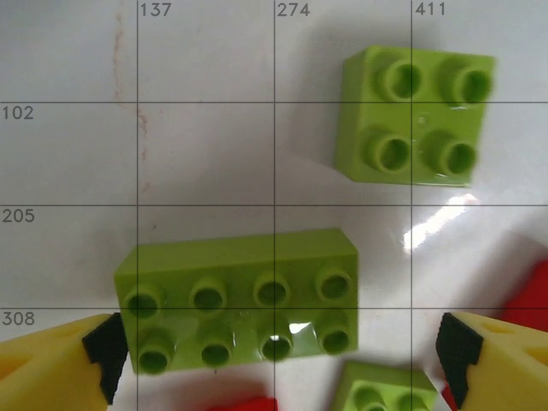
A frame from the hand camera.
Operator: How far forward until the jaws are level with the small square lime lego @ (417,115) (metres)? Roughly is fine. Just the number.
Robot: 0.01
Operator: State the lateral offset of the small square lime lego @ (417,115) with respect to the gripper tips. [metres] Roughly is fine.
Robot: 0.03 right
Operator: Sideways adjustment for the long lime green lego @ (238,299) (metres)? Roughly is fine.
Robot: 0.01 left
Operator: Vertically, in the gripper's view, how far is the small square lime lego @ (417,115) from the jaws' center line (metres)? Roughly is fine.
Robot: 0.06 up
